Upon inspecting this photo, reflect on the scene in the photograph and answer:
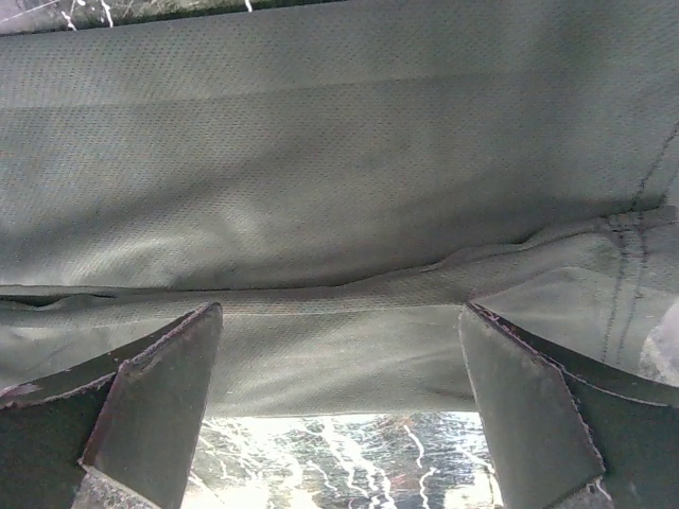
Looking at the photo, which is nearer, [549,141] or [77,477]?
[77,477]

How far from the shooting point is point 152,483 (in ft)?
0.317

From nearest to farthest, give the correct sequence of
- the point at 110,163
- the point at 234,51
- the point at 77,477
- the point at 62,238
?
the point at 77,477 < the point at 234,51 < the point at 110,163 < the point at 62,238

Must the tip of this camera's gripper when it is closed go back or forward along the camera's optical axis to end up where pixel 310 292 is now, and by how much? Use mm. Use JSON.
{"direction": "forward", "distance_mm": 36}

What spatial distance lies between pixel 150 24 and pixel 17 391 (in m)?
0.111

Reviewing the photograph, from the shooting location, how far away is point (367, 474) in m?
0.298

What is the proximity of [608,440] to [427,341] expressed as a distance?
0.136 meters

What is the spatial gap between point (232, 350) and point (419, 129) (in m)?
0.144

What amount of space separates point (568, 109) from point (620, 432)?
0.350 ft

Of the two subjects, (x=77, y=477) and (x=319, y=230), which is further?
(x=319, y=230)

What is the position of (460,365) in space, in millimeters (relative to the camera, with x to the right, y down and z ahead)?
(61, 55, 215)

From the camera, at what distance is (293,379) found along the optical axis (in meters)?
0.231

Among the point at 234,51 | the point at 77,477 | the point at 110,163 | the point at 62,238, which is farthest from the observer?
the point at 62,238

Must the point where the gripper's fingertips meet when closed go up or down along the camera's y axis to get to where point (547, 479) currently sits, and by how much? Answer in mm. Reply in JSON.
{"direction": "down", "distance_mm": 27}

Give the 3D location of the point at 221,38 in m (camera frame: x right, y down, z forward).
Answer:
(-0.039, -0.069, 0.129)

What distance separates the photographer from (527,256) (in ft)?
0.530

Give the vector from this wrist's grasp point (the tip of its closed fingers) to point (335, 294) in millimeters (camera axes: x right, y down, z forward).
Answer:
(-2, -4, 30)

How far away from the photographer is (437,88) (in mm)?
133

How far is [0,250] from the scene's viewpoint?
0.194m

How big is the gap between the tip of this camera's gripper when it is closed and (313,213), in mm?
42

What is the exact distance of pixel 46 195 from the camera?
6.78 inches

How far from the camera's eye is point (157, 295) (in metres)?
0.199

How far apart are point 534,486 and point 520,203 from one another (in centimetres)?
9.8

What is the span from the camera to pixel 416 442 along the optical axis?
0.871ft

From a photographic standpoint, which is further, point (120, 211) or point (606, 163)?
point (120, 211)

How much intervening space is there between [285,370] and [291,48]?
159 mm

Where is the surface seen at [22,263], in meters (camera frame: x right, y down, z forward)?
(-0.154, 0.002, 0.197)
